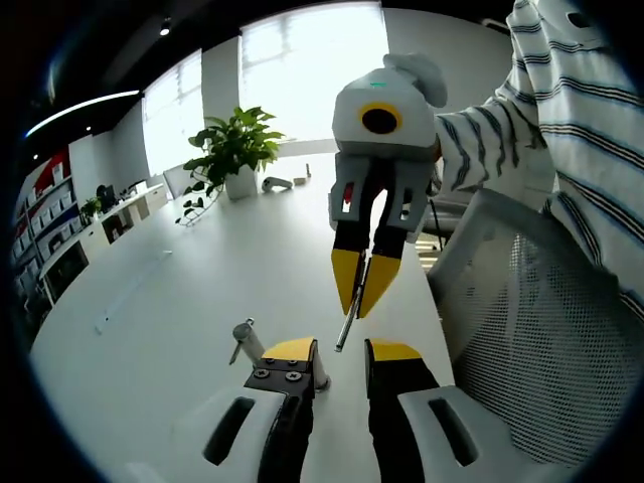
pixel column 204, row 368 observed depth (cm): 18.4
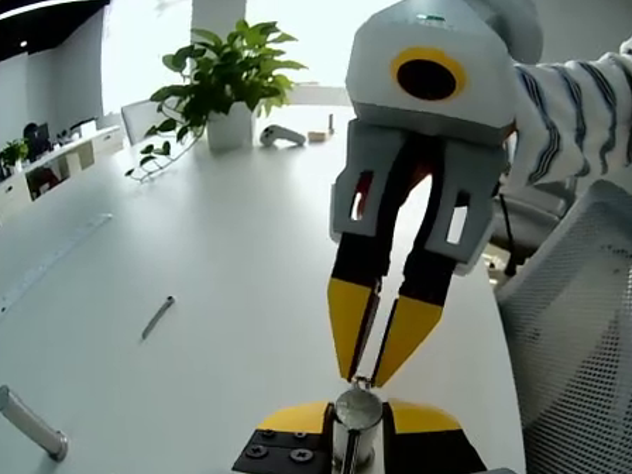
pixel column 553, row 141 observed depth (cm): 15.5
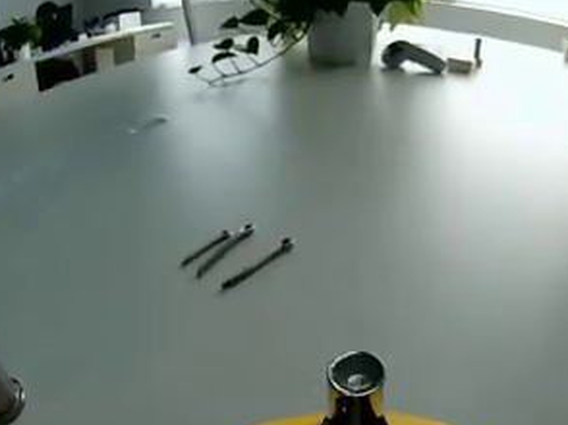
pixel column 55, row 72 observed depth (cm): 323.5
